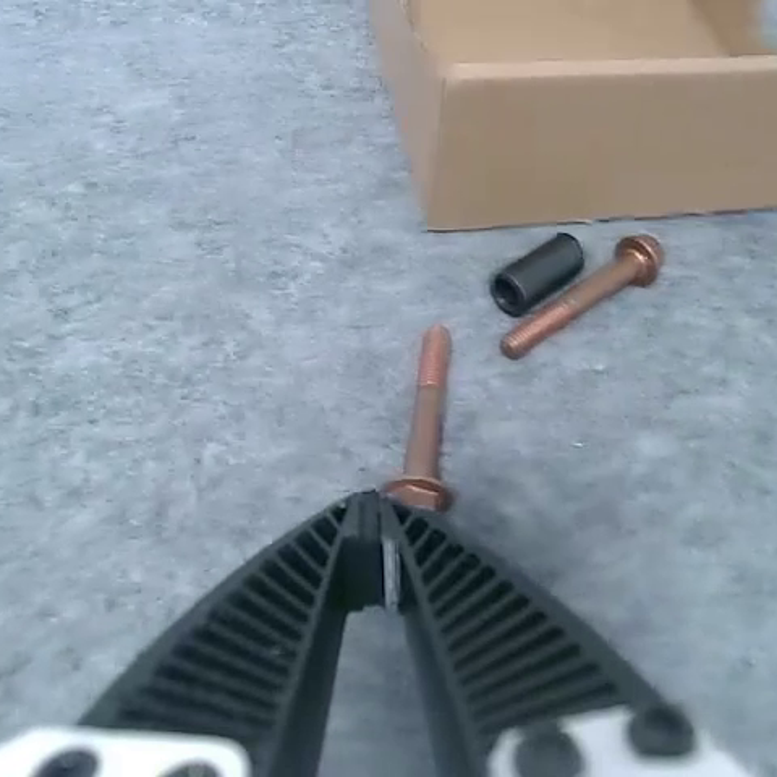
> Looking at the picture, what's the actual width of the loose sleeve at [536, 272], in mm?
18 mm
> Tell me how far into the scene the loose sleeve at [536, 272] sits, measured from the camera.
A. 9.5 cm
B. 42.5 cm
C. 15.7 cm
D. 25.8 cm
D. 25.8 cm
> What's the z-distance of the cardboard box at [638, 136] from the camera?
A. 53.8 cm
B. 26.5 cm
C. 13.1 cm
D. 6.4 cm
B. 26.5 cm
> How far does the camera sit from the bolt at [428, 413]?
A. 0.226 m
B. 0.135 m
A. 0.226 m
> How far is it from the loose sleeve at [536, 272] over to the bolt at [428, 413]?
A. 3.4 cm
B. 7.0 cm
B. 7.0 cm
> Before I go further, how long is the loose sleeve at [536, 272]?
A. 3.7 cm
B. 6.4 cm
A. 3.7 cm
